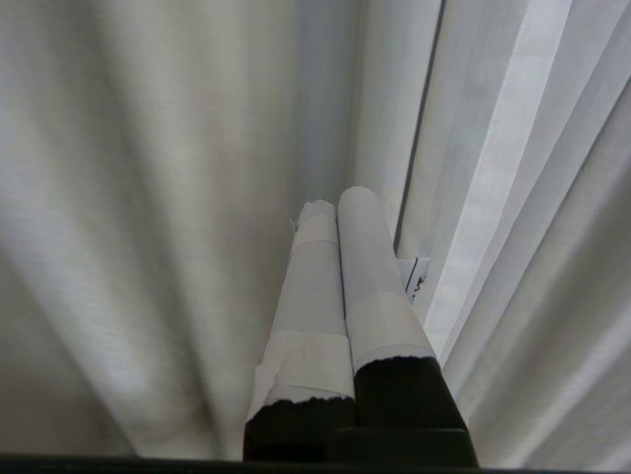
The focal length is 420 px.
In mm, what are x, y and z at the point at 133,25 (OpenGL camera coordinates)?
(-150, 173, -341)

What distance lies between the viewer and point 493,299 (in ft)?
1.578

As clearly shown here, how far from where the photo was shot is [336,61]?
372 millimetres

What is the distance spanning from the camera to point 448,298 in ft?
1.515

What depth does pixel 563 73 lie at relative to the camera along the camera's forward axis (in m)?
0.314

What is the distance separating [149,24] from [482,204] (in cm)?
32.3

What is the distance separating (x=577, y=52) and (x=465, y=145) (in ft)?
0.316

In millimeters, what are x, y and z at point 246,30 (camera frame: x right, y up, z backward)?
(-59, 177, -361)

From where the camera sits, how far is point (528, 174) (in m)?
0.369

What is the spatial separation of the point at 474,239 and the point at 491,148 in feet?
0.319

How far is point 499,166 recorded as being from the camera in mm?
359

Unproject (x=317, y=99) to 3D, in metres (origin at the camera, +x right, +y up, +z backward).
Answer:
(0.001, 0.130, -0.404)

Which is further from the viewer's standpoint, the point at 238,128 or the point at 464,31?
the point at 238,128

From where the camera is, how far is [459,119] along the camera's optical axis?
336mm

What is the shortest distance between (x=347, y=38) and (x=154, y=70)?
168 millimetres

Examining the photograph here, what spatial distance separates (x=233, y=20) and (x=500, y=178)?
0.262m

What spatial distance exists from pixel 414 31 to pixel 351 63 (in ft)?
0.245

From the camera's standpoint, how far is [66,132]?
1.250ft

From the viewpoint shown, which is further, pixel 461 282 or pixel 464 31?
pixel 461 282

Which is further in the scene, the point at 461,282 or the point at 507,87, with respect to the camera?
the point at 461,282

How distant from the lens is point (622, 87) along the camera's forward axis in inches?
12.89
